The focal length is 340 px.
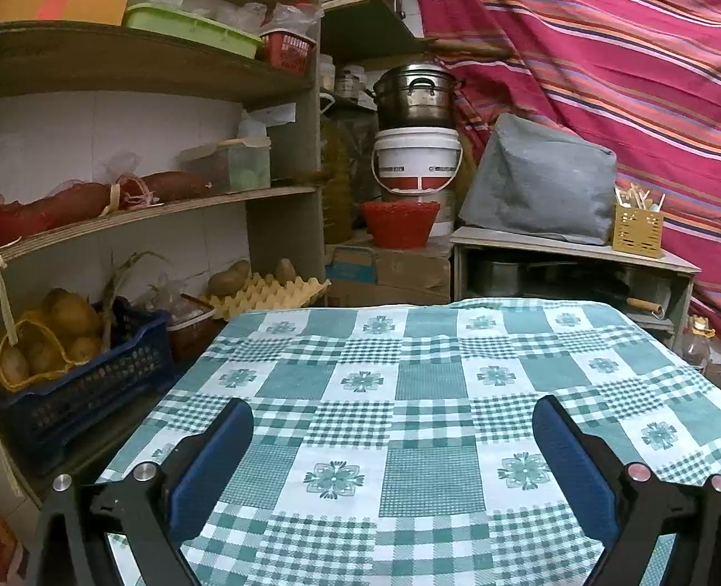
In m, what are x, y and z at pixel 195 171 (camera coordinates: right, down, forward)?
(-0.381, -0.276, 0.681)

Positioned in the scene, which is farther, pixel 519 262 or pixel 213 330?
pixel 519 262

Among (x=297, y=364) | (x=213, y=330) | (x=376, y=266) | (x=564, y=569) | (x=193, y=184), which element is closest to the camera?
(x=564, y=569)

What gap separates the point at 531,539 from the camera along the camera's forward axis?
16.9 cm

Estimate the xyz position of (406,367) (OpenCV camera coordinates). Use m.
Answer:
(0.057, 0.093, 0.415)

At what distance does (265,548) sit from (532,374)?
0.348 m

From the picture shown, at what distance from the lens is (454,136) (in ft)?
3.415

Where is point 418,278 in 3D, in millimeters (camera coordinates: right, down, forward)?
(145, -37, 859)

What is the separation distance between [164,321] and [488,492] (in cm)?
51.8

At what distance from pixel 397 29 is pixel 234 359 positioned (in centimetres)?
114.1

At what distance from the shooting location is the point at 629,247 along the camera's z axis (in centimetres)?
72.8

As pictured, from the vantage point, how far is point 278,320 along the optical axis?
0.568 metres

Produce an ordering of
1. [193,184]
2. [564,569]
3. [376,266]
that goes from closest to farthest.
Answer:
[564,569] → [193,184] → [376,266]

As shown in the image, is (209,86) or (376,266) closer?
(209,86)

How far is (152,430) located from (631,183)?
1429mm

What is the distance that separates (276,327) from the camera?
545mm

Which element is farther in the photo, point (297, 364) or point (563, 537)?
point (297, 364)

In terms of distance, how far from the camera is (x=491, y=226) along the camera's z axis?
3.439 ft

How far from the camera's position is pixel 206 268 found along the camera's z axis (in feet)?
2.862

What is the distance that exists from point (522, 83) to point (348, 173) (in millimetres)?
738

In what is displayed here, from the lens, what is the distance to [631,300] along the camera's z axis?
2.356 ft

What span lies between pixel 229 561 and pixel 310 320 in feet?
1.335

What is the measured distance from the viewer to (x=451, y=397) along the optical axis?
0.349m
